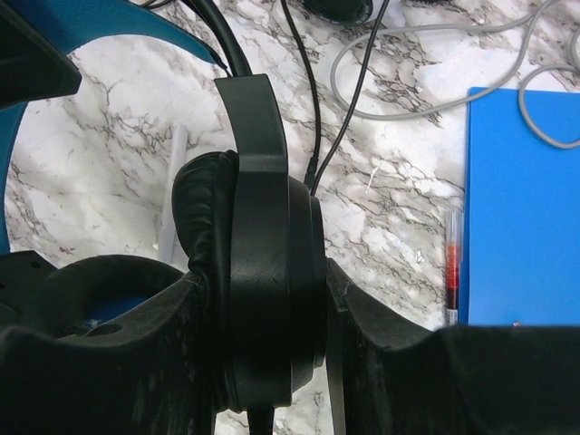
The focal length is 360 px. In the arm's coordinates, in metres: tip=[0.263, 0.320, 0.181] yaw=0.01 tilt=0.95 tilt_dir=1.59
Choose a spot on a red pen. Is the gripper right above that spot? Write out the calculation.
Red pen: at (450, 273)
Spot straight below the gripper: (278, 266)
Gap right in the picture ≈ 0.138 m
Gap up in the picture ≈ -0.015 m
Picture right, in the arm's axes = (cos(yaw), sin(yaw)) = (cos(0.01), sin(0.01)) = (1.000, 0.010)
Picture up, in the arm's axes = (-sin(yaw), cos(yaw)) = (-0.010, 1.000)
Move = gap right · picture right + gap up · picture up = 0.138 · (1.000, 0.010) + (-0.015) · (-0.010, 1.000) = (0.138, -0.014) m
New position = tip + move = (0.263, 0.320) + (0.138, -0.014) = (0.401, 0.306) m
Distance to move = √(0.138² + (-0.014)²) = 0.139 m
Lined up (within 0.02 m)? 0.139 ≥ 0.02, so no
